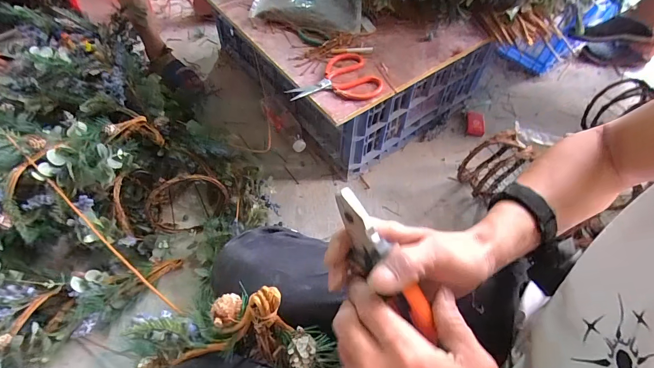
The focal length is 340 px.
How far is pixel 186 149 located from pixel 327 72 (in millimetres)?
470

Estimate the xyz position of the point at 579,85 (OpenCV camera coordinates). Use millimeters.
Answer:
(1008, -394, 1367)

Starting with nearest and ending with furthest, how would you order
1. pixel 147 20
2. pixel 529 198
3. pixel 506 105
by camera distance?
1. pixel 529 198
2. pixel 147 20
3. pixel 506 105

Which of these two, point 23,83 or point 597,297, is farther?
point 23,83

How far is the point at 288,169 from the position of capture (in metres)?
1.137

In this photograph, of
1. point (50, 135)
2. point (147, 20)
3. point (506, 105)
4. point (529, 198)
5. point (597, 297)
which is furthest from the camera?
point (506, 105)

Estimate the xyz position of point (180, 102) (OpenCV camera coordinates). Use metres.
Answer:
(-0.496, -0.275, 1.159)

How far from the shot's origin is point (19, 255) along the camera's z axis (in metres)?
0.889

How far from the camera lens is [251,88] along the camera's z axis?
50.55 inches

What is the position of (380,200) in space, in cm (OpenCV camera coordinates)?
(16.6, 5.2, 105.6)

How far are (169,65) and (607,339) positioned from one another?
4.495 feet

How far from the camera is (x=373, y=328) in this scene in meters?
0.247

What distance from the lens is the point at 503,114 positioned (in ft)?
4.075

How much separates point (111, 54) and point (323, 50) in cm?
70.0

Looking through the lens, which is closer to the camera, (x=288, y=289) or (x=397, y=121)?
(x=288, y=289)

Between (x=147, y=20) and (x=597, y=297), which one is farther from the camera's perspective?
(x=147, y=20)

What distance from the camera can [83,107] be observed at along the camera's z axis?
0.958 m

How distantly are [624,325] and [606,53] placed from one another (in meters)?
1.527

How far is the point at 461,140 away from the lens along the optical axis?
1.196 m

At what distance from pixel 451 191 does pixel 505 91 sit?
561 mm

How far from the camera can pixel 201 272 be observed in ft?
2.796

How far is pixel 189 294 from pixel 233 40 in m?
0.910

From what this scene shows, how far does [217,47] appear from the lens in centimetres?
141.2
